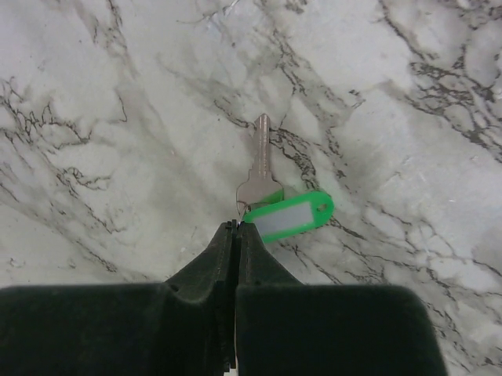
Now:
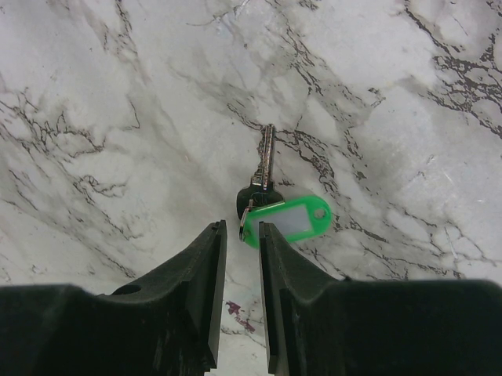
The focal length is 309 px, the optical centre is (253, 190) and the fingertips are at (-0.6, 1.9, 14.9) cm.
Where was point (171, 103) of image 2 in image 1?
[159, 97]
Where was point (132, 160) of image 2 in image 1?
[118, 153]
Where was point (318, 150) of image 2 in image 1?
[300, 148]
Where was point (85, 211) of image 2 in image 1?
[68, 204]
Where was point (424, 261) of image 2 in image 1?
[399, 258]
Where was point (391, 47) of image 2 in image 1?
[371, 52]
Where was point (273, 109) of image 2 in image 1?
[258, 107]
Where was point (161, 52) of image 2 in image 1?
[150, 47]
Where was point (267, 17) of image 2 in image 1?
[254, 18]
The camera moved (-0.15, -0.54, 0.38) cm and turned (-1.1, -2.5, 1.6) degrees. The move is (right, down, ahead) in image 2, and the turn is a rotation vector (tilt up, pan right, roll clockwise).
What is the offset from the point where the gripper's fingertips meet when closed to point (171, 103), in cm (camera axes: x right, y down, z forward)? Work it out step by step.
In image 1: (159, 97)
Lens distortion: small
With the camera's turn undone = (159, 97) rotated by (1.1, 2.5, -1.6) degrees = (170, 94)
Parallax in y = 94 - 103 = -9 px, too small to triangulate
Depth by eye ≈ 15.6 cm
Right of the camera = (x - centre x) * depth / focal length = (171 - 253) * 15.6 / 309 = -4.1 cm
Down from the camera = (y - centre y) * depth / focal length = (103 - 190) * 15.6 / 309 = -4.4 cm
From the fingertips = (right, down, depth) - fingertips = (-4.1, -4.4, 15.6) - (-0.6, 1.9, 14.9) = (-3.5, -6.3, 0.7) cm
If I closed now, would that point be between the fingertips? no
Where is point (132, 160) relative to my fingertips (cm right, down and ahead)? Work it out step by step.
In image 1: (118, 153)
Lens distortion: small
With the camera's turn undone = (118, 153) rotated by (1.1, 2.5, -1.6) degrees = (132, 151)
Parallax in y = 151 - 160 = -9 px, too small to triangulate
Depth by eye ≈ 17.0 cm
Right of the camera = (x - centre x) * depth / focal length = (132 - 253) * 17.0 / 309 = -6.7 cm
Down from the camera = (y - centre y) * depth / focal length = (160 - 190) * 17.0 / 309 = -1.7 cm
From the fingertips = (right, down, depth) - fingertips = (-6.7, -1.7, 17.0) - (-0.6, 1.9, 14.9) = (-6.1, -3.6, 2.1) cm
If I closed now, would that point be between the fingertips? no
